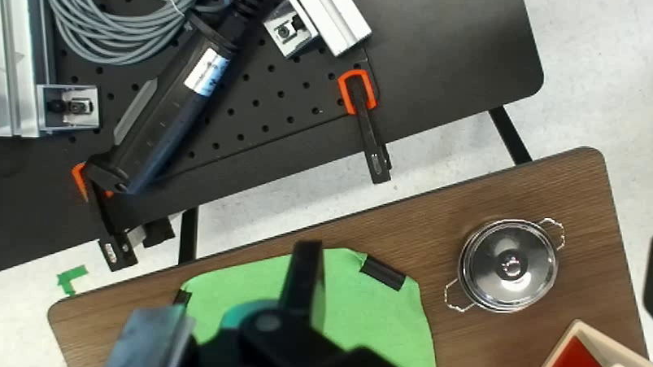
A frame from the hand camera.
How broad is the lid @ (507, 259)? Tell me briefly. It measures about 0.10 m.
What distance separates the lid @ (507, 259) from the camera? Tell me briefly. The camera is 0.63 m from the lid @ (507, 259).
